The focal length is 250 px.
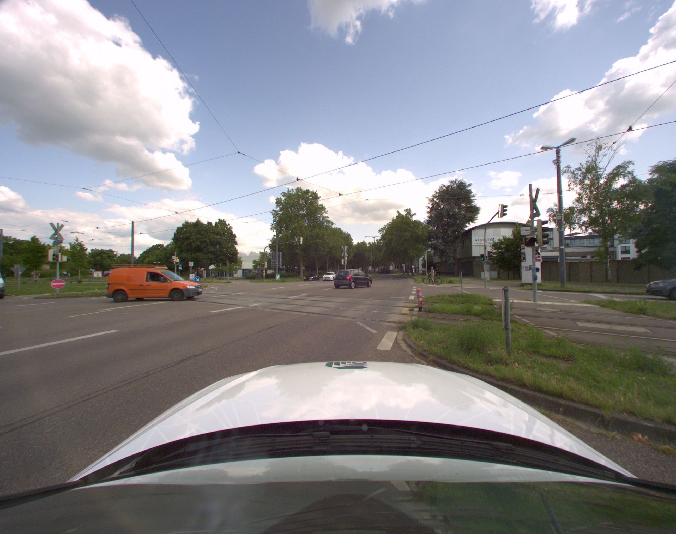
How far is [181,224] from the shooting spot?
5018 cm

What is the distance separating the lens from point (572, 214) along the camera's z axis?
2474cm

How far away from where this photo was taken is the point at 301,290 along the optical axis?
19670 millimetres

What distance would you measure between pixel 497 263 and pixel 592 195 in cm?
1197

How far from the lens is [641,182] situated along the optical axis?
21.4 meters

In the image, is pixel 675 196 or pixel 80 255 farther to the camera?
pixel 80 255

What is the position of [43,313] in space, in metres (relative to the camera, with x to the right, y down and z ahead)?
(-11.47, 1.81, 9.71)

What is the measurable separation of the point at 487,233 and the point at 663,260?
2530 cm

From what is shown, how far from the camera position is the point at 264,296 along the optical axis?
1583 centimetres

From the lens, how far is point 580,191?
83.7 ft

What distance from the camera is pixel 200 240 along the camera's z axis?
160ft

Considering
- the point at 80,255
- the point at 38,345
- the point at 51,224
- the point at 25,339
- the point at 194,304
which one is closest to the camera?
the point at 38,345

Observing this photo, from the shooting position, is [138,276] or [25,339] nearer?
[25,339]

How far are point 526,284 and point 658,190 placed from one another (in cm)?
1095

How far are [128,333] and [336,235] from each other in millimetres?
68845

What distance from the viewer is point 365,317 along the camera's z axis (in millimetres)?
8206

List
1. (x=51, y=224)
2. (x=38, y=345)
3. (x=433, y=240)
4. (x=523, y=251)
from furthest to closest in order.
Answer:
1. (x=433, y=240)
2. (x=523, y=251)
3. (x=51, y=224)
4. (x=38, y=345)

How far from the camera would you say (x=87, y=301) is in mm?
14005

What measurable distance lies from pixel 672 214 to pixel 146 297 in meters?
34.5

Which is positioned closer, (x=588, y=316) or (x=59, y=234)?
(x=588, y=316)

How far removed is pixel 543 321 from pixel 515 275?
32254 mm

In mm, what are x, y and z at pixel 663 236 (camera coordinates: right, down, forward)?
(24222, -2183, 19083)

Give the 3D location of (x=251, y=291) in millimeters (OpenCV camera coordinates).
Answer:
(-6994, 1988, 19269)
